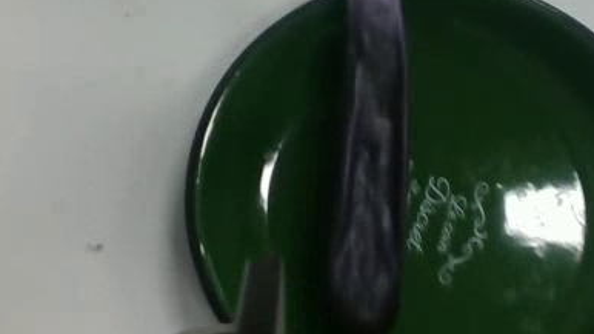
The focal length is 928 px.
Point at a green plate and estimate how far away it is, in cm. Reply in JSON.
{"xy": [579, 101], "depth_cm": 45.4}
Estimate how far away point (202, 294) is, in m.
0.425
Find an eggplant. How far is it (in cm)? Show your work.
Position in the image: (371, 146)
Edge pixels: (347, 124), (406, 127)
Apparent span = √((406 - 347)² + (127 - 124)²) = 59 px
True span ≈ 2.7 cm
Depth = focal length · true span / apparent span = 928 · 2.7 / 59 = 42.5 cm
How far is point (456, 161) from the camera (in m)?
0.448
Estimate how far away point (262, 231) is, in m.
0.432
